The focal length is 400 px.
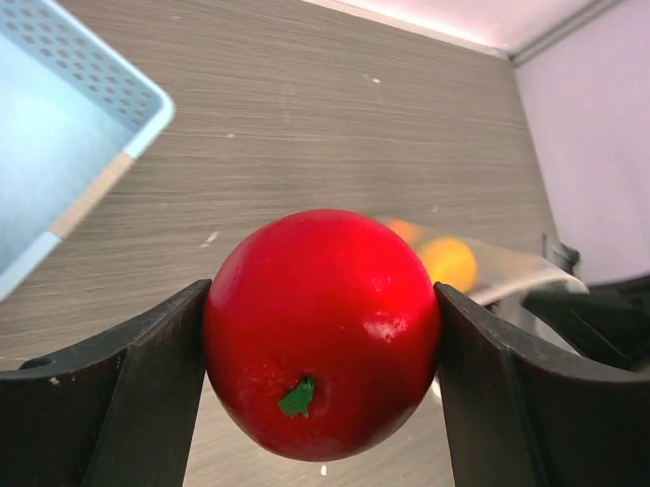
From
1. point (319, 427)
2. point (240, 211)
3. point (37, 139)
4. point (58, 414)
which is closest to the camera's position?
point (58, 414)

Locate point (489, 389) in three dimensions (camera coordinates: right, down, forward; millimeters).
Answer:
(38, 33, 91)

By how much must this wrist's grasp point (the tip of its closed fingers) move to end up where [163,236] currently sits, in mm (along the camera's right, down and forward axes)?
(-155, -25, 234)

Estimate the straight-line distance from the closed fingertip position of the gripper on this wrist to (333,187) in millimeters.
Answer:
367

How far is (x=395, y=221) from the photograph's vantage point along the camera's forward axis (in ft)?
1.762

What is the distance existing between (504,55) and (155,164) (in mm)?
758

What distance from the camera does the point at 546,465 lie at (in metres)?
0.071

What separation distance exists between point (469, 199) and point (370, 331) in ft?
1.950

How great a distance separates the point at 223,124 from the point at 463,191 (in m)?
0.392

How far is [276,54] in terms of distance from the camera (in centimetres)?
50.3

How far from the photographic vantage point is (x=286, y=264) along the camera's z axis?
10.7 cm

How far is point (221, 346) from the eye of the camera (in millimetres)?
108

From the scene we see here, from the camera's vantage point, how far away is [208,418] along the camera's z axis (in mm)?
370

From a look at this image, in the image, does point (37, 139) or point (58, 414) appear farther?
point (37, 139)

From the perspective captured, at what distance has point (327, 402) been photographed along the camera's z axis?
10.1 cm

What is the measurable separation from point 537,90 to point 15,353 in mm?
951

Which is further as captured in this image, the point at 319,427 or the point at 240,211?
the point at 240,211

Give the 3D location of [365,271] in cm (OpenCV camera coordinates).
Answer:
(1.1, 0.7, 10.6)

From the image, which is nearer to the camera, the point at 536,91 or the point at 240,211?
the point at 240,211

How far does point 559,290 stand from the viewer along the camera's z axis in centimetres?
32.3

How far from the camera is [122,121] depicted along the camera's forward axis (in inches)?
14.93

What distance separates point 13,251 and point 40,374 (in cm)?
33.2

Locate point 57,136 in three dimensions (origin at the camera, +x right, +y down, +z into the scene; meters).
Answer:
(-0.240, -0.097, 0.353)

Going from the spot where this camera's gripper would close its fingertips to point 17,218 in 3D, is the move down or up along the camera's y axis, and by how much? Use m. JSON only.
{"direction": "up", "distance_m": 0.039}

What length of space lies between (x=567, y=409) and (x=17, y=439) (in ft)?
0.271

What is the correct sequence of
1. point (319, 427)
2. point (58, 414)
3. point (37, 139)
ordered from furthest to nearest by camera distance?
point (37, 139)
point (319, 427)
point (58, 414)

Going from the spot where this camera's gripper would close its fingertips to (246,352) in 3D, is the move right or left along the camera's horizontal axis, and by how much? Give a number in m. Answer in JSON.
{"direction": "left", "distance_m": 0.018}
